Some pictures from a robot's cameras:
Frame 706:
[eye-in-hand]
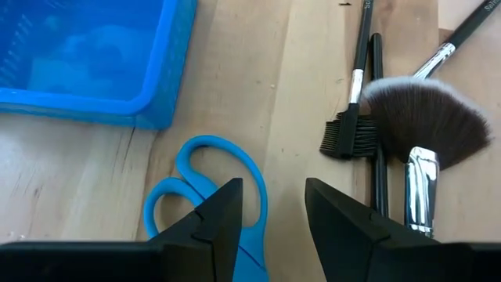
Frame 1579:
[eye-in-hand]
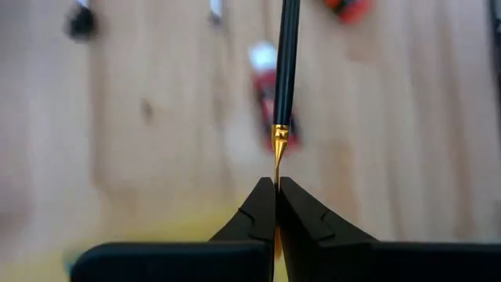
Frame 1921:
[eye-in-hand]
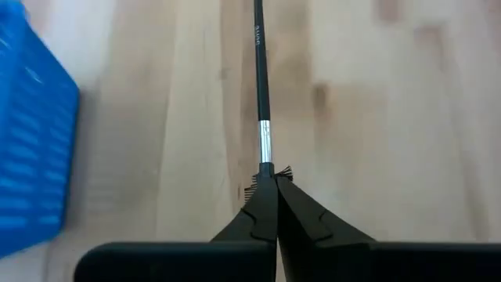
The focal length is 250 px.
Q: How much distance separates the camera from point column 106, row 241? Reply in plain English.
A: Somewhere near 13.4 centimeters.
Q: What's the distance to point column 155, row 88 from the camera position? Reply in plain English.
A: I'd estimate 15.5 centimeters.
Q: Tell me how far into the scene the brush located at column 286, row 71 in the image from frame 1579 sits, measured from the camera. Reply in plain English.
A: Somewhere near 9.8 centimeters.
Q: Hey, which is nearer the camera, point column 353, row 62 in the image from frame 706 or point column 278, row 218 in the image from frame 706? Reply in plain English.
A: Closer: point column 278, row 218 in the image from frame 706
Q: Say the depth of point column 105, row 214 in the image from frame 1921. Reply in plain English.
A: 13.7 centimeters or so.
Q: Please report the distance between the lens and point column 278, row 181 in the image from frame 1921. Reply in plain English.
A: I'd say 10.2 centimeters.
